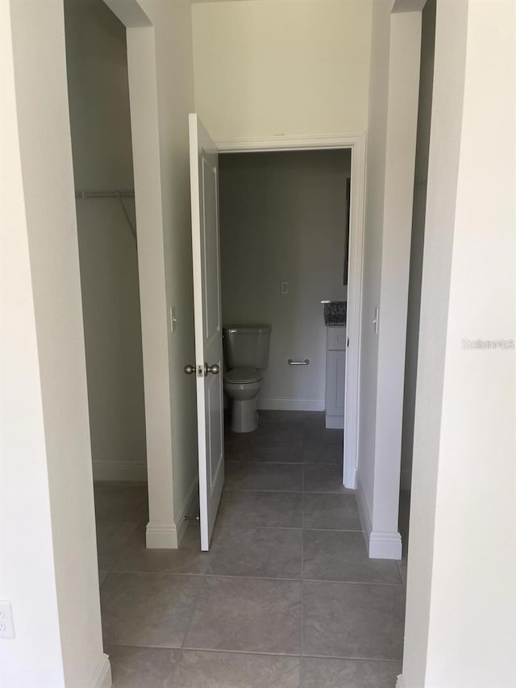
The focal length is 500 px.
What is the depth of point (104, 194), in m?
2.770
